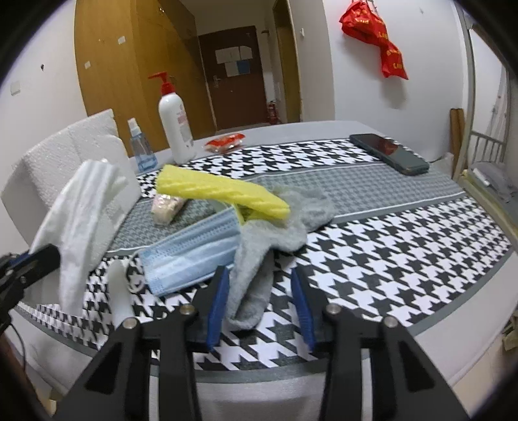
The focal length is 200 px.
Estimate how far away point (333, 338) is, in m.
0.063
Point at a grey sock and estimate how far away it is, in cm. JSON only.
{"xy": [311, 209], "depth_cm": 18.4}
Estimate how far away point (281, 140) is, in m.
0.387
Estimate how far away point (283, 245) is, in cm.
14.4
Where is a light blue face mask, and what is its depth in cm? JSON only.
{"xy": [186, 257], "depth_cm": 14.8}
